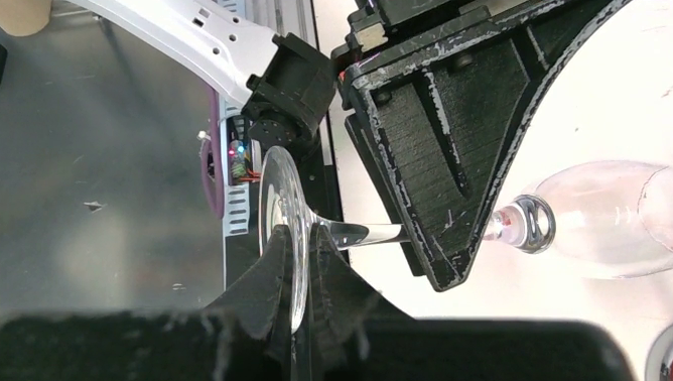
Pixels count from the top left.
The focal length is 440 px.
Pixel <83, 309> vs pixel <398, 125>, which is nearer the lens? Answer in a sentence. The nearer to the camera, of pixel <83, 309> and pixel <398, 125>, is pixel <398, 125>.
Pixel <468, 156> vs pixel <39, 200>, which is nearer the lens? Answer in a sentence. The nearer to the camera, of pixel <468, 156> and pixel <39, 200>, is pixel <468, 156>.
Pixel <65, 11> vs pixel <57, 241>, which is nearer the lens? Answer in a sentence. The nearer to the camera, of pixel <65, 11> and pixel <57, 241>, is pixel <57, 241>.
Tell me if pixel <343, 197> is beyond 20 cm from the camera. yes
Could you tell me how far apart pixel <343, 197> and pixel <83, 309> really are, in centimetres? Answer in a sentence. The 3D distance between pixel <343, 197> and pixel <83, 309> comes to 29.9 cm.
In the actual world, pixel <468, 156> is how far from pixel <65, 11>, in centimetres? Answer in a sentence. A string stretched from pixel <468, 156> to pixel <65, 11> would measure 65.3 cm.
